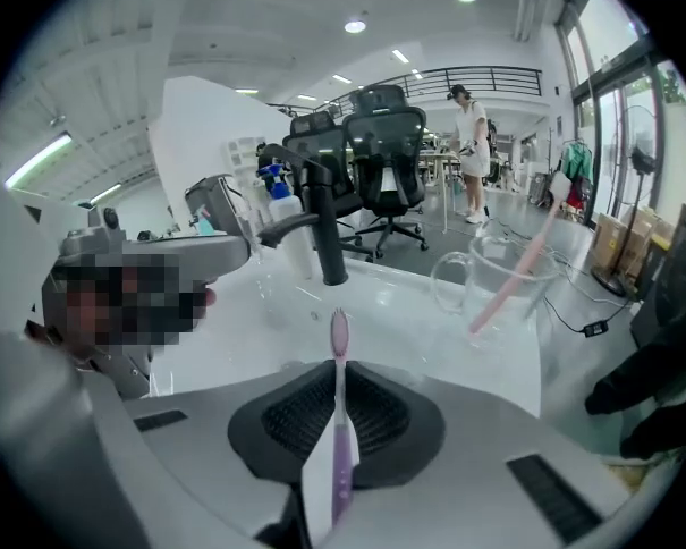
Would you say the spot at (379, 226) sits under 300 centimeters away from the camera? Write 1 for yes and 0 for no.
1
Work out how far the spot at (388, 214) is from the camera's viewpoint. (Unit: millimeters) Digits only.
1228
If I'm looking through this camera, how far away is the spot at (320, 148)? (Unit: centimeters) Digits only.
114
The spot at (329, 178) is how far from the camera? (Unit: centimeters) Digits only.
22
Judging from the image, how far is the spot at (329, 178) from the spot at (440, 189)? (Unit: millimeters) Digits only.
1637
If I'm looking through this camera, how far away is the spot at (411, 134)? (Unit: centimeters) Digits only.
83
